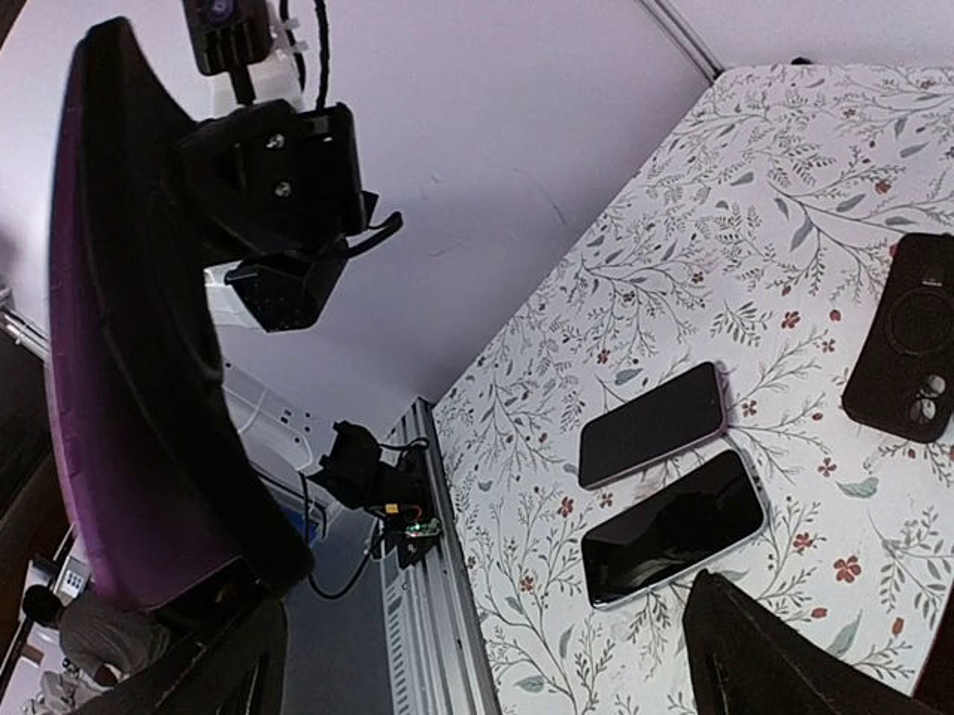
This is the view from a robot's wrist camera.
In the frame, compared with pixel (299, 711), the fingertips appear higher.
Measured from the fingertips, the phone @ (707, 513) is 0.27 m away.
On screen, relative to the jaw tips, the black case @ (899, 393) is higher.
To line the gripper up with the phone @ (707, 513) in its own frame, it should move 0.15 m right and 0.14 m down.
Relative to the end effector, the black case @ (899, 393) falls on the right.
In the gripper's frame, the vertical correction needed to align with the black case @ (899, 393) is 0.03 m down.
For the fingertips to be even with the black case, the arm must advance 0.14 m.
